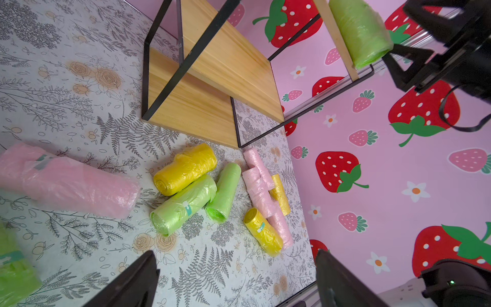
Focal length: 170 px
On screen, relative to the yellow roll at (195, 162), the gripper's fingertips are lower.
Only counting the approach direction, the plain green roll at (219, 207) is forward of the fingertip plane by 232 mm.
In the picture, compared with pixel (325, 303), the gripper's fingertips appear higher.
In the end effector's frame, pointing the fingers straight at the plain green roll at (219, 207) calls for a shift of 45 mm to the left and 172 mm down.
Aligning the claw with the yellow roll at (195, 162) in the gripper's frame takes 94 mm to the left and 83 mm down.
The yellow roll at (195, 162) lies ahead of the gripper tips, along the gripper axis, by 261 mm.
